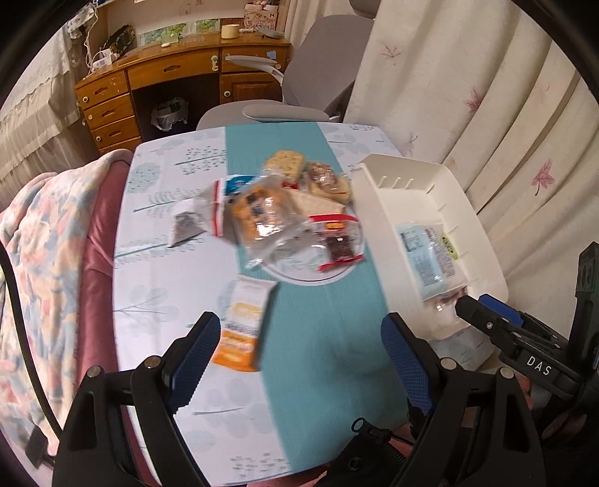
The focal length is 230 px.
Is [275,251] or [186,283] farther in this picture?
[275,251]

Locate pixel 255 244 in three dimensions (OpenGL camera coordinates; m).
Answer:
(-0.058, 0.012, -0.304)

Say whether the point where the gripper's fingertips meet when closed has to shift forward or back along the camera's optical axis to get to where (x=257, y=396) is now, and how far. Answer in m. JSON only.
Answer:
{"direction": "forward", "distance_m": 0.115}

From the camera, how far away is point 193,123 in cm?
130.2

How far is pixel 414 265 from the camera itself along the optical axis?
1.086ft

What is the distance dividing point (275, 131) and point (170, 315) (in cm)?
43.0

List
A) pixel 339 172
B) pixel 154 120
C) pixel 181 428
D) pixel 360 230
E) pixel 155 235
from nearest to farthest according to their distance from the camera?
pixel 181 428
pixel 155 235
pixel 360 230
pixel 339 172
pixel 154 120

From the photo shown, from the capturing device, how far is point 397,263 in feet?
0.94

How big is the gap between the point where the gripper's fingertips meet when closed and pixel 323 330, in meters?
0.19

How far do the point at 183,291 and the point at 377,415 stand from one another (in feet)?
1.06

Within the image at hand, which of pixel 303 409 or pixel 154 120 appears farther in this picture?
pixel 154 120

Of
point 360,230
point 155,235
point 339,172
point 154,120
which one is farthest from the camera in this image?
point 154,120

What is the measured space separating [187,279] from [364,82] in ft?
2.00

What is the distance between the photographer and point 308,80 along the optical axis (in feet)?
2.15

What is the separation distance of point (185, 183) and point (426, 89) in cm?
57.2

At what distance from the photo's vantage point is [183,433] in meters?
0.20

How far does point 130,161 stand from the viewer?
0.58 meters

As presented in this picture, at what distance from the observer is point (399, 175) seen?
0.41 m

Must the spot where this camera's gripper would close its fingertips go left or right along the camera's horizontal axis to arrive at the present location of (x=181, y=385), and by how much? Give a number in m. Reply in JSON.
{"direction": "left", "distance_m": 0.043}

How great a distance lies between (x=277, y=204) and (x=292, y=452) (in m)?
0.34

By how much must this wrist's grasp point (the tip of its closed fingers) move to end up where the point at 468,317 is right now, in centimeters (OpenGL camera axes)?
(13.5, -1.5, -1.1)

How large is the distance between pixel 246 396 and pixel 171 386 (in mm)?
225

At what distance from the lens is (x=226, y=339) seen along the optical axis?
0.26 metres

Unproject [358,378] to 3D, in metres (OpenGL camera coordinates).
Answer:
(0.083, -0.171, -0.276)

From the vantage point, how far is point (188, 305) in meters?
0.28

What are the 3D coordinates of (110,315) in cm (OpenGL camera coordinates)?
(-46.6, -15.1, -41.4)
